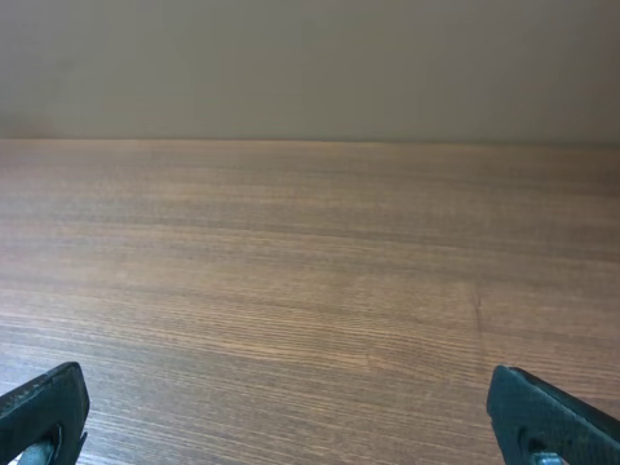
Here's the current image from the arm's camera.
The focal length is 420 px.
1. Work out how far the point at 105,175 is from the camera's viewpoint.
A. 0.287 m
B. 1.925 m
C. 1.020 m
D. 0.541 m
D
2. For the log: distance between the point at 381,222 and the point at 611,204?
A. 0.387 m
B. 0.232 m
B
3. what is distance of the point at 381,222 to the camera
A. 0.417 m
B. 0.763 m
A
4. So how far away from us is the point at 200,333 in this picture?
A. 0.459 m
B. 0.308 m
B
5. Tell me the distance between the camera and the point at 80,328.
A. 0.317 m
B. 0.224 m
A
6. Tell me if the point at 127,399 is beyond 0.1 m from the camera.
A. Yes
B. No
A
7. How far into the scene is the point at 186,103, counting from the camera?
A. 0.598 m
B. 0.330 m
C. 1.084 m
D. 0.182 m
A
